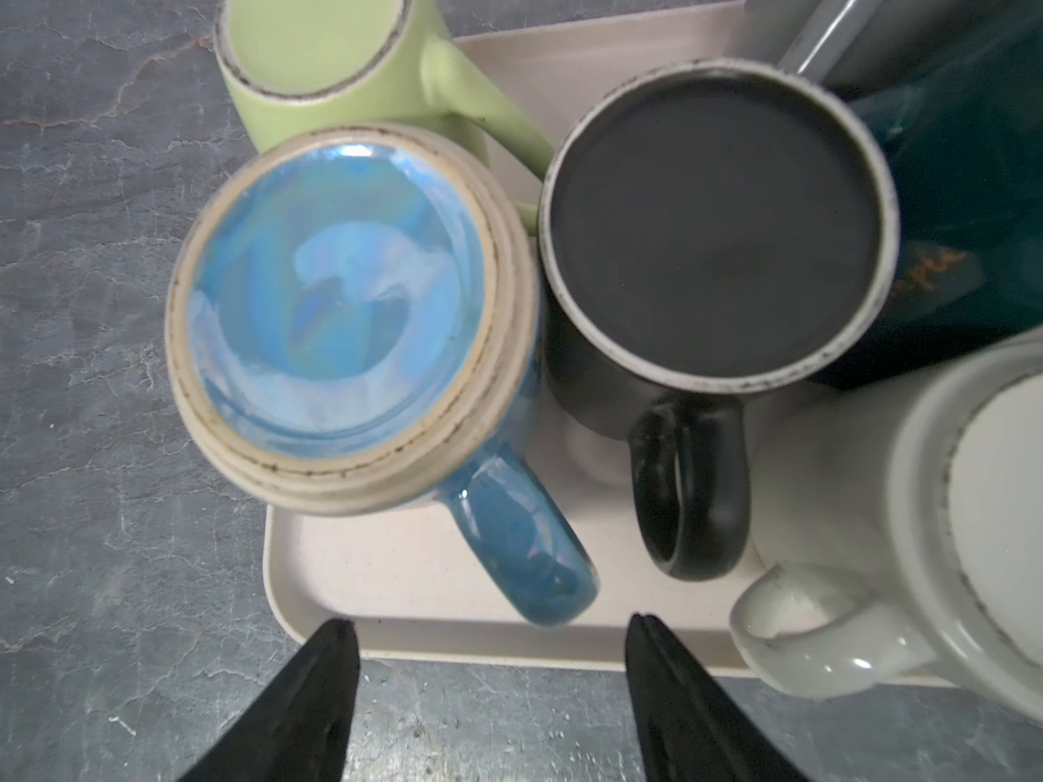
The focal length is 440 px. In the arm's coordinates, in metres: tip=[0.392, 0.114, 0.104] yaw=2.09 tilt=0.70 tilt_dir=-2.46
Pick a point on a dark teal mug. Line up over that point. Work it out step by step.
Dark teal mug: pixel (993, 171)
Where the gripper would land: (522, 569)
Offset right in the image ≈ 0.111 m
Offset up in the image ≈ 0.093 m
Image right, in the arm's axes = (cos(yaw), sin(yaw)) = (cos(2.09), sin(2.09)) = (-0.496, 0.868)
Image up, in the arm's axes = (-sin(yaw), cos(yaw)) = (-0.868, -0.496)
Move = offset right × image right + offset up × image up = 0.111 × (-0.496, 0.868) + 0.093 × (-0.868, -0.496) = (-0.136, 0.050) m
Goal = tip + move = (0.392, 0.114) + (-0.136, 0.050) = (0.256, 0.164) m
Length of the move = √((-0.136)² + 0.050²) = 0.145 m
Already lined up (within 0.02 m)? 0.145 ≥ 0.02, so no
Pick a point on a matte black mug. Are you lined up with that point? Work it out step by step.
Matte black mug: pixel (716, 236)
Where the gripper would land: (522, 569)
Offset right in the image ≈ 0.053 m
Offset up in the image ≈ 0.083 m
Image right, in the arm's axes = (cos(yaw), sin(yaw)) = (cos(2.09), sin(2.09)) = (-0.496, 0.868)
Image up, in the arm's axes = (-sin(yaw), cos(yaw)) = (-0.868, -0.496)
Move = offset right × image right + offset up × image up = 0.053 × (-0.496, 0.868) + 0.083 × (-0.868, -0.496) = (-0.098, 0.005) m
Goal = tip + move = (0.392, 0.114) + (-0.098, 0.005) = (0.294, 0.119) m
Length of the move = √((-0.098)² + 0.005²) = 0.098 m
Lined up (within 0.02 m)? 0.098 ≥ 0.02, so no
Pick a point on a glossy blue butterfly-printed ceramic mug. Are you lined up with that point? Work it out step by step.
Glossy blue butterfly-printed ceramic mug: pixel (351, 317)
Where the gripper would land: (522, 569)
Offset right in the image ≈ -0.025 m
Offset up in the image ≈ 0.061 m
Image right, in the arm's axes = (cos(yaw), sin(yaw)) = (cos(2.09), sin(2.09)) = (-0.496, 0.868)
Image up, in the arm's axes = (-sin(yaw), cos(yaw)) = (-0.868, -0.496)
Move = offset right × image right + offset up × image up = -0.025 × (-0.496, 0.868) + 0.061 × (-0.868, -0.496) = (-0.041, -0.052) m
Goal = tip + move = (0.392, 0.114) + (-0.041, -0.052) = (0.351, 0.062) m
Length of the move = √((-0.041)² + (-0.052)²) = 0.066 m
Lined up (within 0.02 m)? 0.066 ≥ 0.02, so no
